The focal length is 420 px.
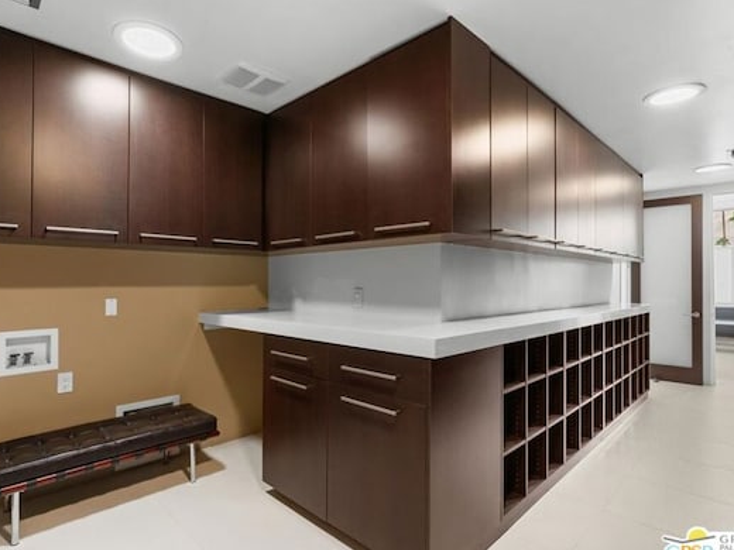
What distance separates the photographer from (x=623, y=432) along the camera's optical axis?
12.0ft

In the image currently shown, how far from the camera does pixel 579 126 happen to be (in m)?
3.44

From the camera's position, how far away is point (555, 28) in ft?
7.04

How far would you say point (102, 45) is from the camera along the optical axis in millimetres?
2165

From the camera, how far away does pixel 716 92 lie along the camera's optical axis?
2.92 m

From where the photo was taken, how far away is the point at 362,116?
2.41 meters

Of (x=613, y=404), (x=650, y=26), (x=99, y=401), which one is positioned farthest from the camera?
(x=613, y=404)

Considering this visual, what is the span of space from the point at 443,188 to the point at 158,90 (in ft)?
6.12

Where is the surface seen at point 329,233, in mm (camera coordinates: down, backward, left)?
(-254, -2580, 236)

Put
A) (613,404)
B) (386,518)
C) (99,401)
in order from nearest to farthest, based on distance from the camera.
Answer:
(386,518) < (99,401) < (613,404)

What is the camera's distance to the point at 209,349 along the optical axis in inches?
124

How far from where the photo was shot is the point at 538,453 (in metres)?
2.58

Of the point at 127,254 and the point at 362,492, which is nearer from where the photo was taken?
the point at 362,492

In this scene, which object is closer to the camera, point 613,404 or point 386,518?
point 386,518

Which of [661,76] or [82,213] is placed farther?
[661,76]

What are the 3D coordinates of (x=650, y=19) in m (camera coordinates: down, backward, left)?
(-1.20, -2.09, -1.32)

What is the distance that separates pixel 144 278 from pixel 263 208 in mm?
960

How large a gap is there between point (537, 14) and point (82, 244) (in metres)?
2.76

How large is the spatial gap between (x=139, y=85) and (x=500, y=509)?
121 inches

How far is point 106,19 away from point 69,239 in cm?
113

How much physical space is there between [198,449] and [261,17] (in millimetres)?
2786

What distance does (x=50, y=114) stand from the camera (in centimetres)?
211

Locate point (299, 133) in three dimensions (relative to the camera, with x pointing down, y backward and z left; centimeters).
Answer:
(-95, -281, 46)
